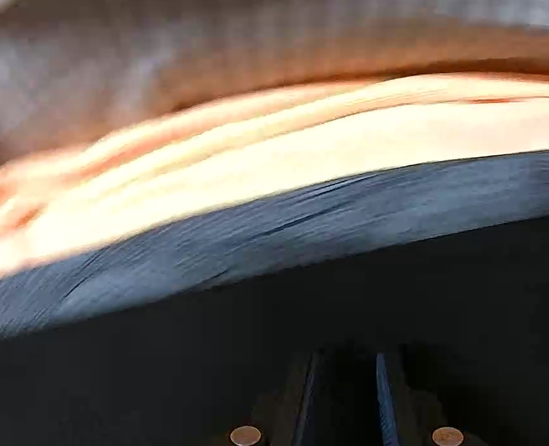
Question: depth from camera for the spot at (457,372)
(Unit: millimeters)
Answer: around 112mm

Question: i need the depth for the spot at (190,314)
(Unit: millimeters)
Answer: around 145mm

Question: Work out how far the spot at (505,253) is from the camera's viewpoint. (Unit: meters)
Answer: around 0.126m

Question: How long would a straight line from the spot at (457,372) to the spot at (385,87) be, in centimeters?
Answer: around 10.7cm

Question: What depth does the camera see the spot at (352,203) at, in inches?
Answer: around 5.6in

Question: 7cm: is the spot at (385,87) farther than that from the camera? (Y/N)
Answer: Y

